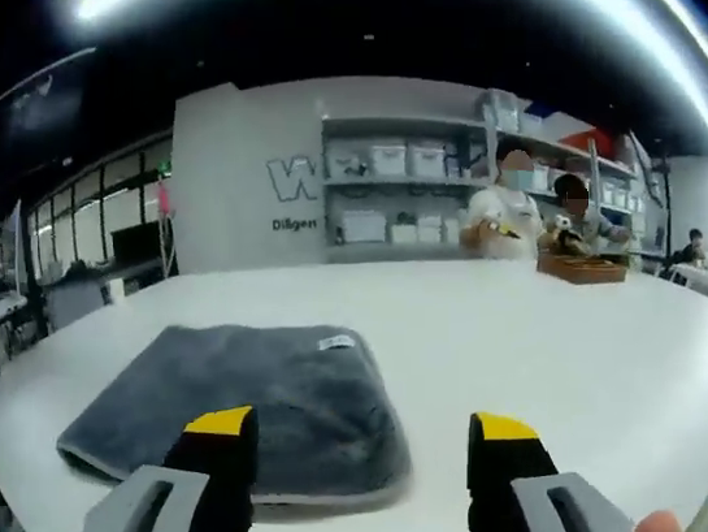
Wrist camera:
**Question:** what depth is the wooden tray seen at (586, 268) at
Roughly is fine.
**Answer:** Roughly 68 centimeters from the viewpoint.

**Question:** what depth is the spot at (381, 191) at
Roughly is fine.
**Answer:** Roughly 274 centimeters from the viewpoint.

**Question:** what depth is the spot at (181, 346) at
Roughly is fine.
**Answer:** Roughly 34 centimeters from the viewpoint.

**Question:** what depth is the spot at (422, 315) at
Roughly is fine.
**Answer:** Roughly 52 centimeters from the viewpoint.

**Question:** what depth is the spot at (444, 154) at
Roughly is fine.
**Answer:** Roughly 271 centimeters from the viewpoint.

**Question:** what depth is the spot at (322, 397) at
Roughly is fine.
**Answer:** Roughly 26 centimeters from the viewpoint.

